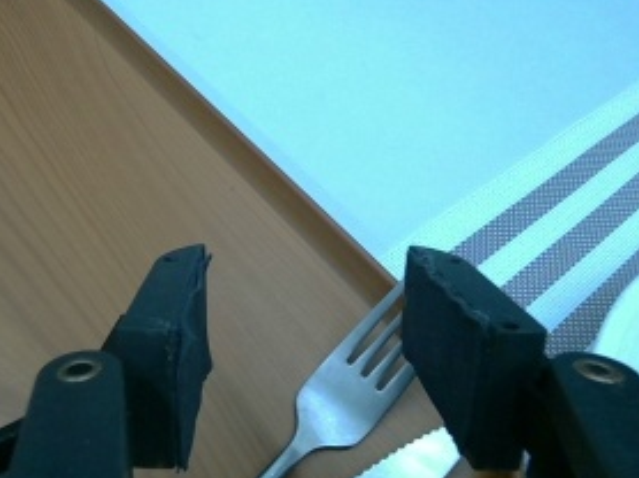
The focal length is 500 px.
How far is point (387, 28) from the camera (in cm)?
28.8
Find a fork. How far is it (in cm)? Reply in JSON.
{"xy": [343, 401], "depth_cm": 15.1}
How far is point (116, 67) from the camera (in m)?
0.242
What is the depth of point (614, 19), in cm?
31.2
